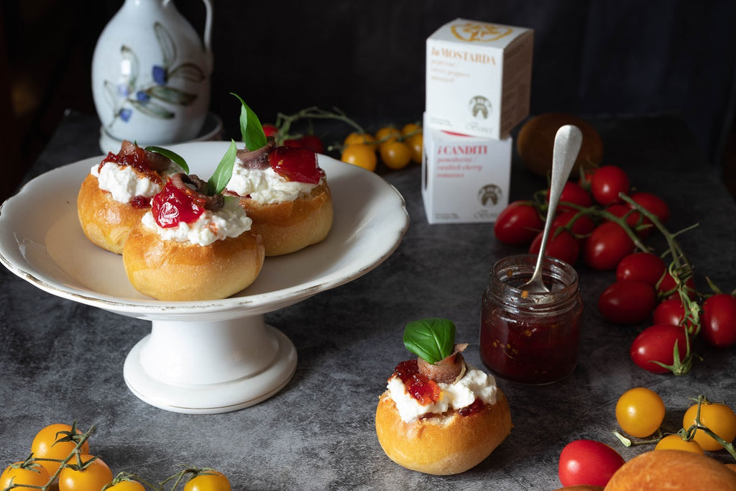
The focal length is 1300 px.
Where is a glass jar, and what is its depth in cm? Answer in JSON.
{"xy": [530, 320], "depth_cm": 69.4}
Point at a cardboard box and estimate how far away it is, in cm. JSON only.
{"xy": [478, 77], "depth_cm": 86.2}
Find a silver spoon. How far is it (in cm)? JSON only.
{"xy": [557, 183], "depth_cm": 70.4}
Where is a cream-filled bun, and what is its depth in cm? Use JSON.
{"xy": [441, 416], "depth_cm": 62.8}
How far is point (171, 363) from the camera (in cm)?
69.5
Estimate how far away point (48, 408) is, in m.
0.691
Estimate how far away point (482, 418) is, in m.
0.630
